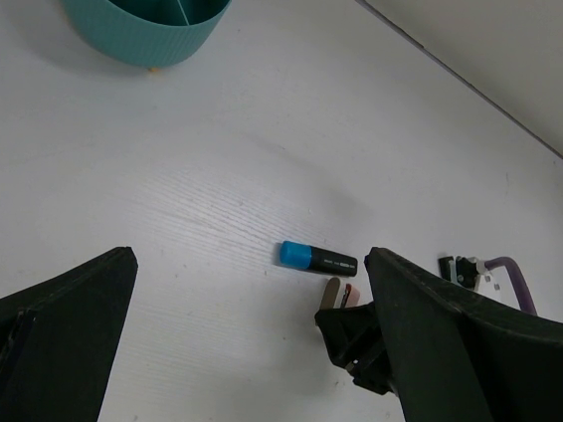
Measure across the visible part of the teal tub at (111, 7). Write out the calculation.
True size ≈ 13.1 cm
Opposite edges: (70, 17), (220, 17)
Size in the image = 220 − 70 = 150 px
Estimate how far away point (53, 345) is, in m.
0.09
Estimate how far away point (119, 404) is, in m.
0.34
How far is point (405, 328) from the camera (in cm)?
11.2
